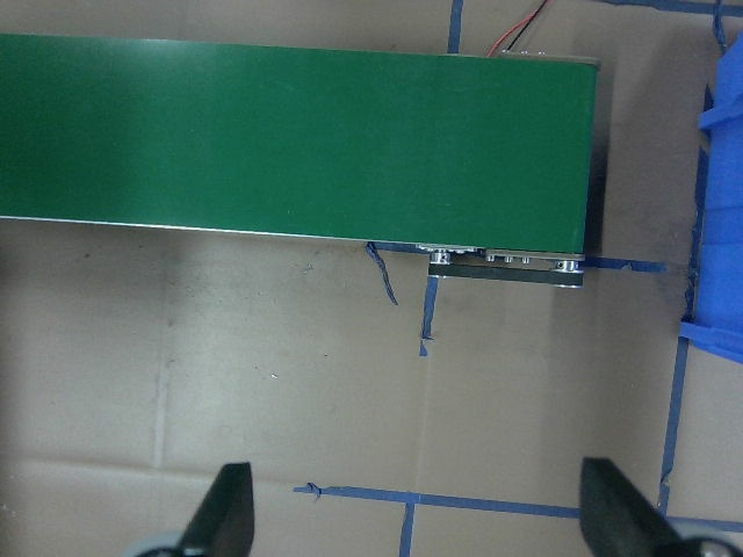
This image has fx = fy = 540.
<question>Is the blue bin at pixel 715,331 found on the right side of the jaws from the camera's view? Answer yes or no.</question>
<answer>Yes.</answer>
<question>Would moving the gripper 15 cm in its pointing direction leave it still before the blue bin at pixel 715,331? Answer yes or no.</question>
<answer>Yes.</answer>
